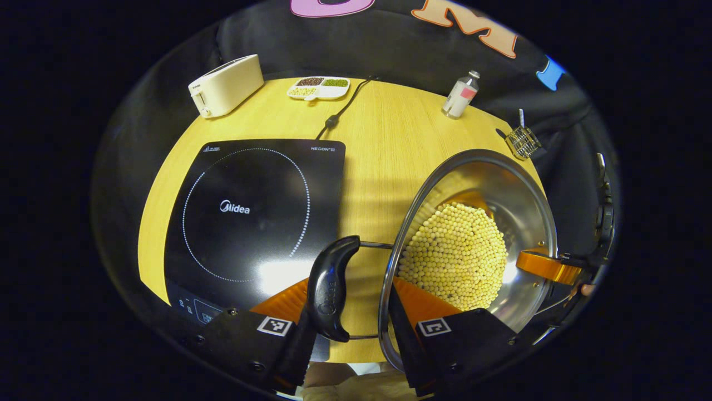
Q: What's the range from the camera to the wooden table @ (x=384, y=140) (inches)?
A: 11
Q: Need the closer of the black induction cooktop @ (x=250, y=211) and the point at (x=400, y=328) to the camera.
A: point at (x=400, y=328)
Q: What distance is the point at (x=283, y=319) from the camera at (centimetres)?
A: 7
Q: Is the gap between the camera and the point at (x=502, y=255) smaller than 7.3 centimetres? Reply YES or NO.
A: NO
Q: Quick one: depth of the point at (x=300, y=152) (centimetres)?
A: 19
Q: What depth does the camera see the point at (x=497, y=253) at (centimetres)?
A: 17
